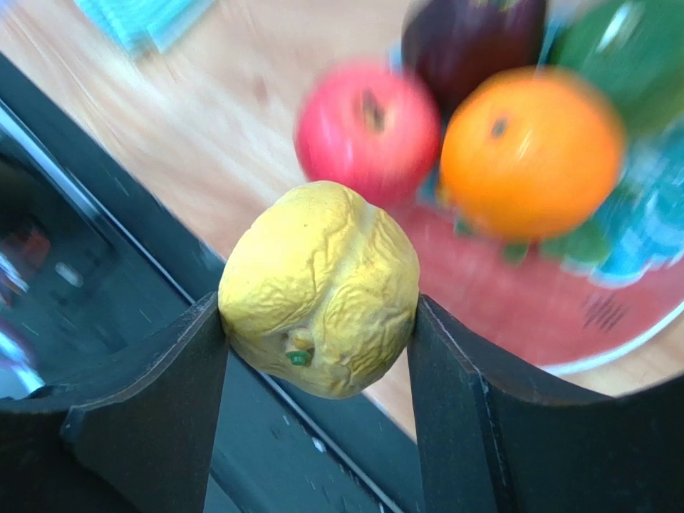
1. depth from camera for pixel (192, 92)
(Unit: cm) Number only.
36.9
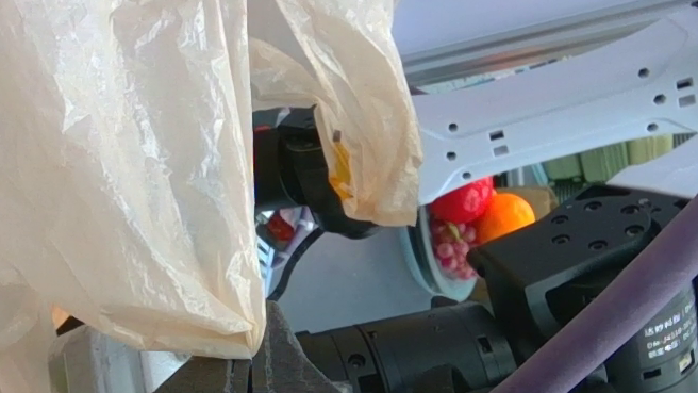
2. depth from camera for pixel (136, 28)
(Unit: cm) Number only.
10.1
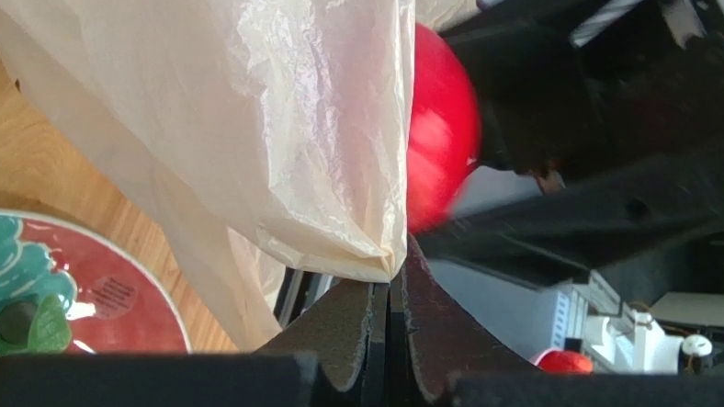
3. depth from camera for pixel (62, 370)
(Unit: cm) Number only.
3.5
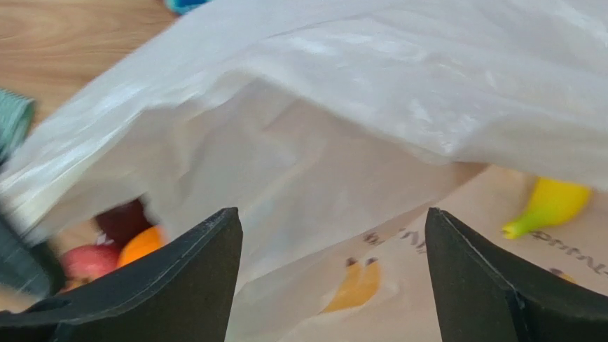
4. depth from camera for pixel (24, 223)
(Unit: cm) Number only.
16.9
